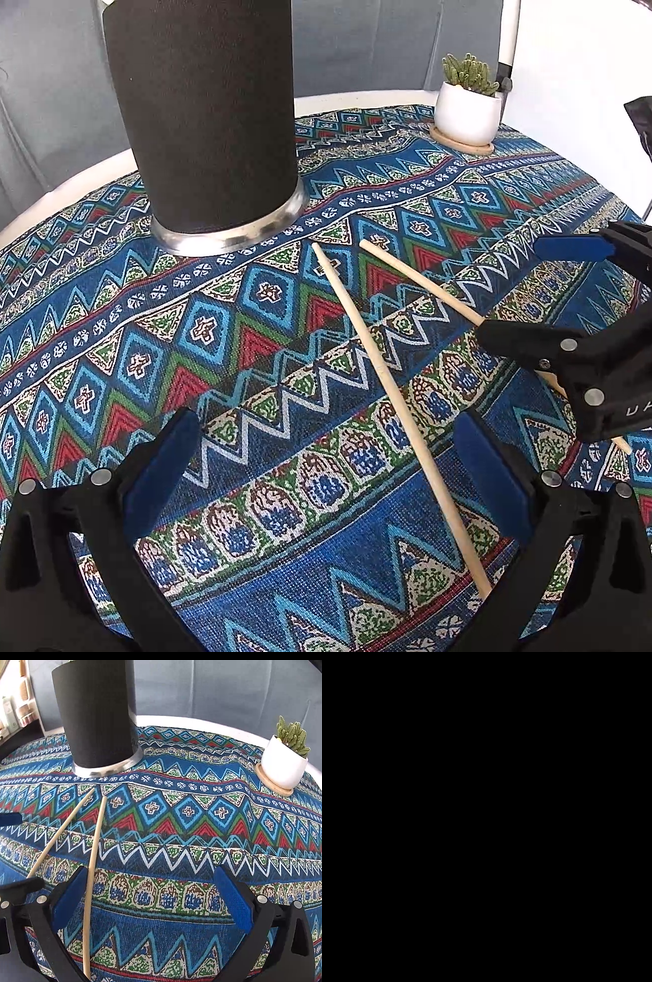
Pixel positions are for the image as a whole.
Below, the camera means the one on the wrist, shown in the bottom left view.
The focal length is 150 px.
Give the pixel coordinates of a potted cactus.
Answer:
[285, 758]

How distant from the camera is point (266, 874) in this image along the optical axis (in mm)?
113

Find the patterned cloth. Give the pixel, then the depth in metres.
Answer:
[199,828], 0.141 metres

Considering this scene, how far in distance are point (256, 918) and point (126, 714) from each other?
22.1cm

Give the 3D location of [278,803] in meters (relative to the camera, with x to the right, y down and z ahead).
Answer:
(0.173, -0.027, 0.173)

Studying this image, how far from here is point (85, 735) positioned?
14.7 cm

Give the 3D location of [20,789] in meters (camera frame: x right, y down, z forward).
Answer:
(-0.246, -0.059, 0.178)

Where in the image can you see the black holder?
(98, 717)

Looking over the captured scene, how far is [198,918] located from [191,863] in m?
0.04

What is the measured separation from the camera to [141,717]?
374 millimetres

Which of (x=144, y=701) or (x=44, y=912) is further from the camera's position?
(x=144, y=701)

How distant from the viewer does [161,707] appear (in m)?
0.34

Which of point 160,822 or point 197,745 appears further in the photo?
point 197,745

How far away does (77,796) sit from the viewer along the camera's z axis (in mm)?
163

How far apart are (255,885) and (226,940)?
0.05 m

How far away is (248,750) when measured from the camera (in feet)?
0.89

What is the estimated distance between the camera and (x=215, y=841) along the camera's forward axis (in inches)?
5.14

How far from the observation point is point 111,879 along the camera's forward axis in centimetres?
10.9

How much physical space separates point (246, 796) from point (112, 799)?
6.07 inches

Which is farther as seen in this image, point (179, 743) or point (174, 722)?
point (174, 722)
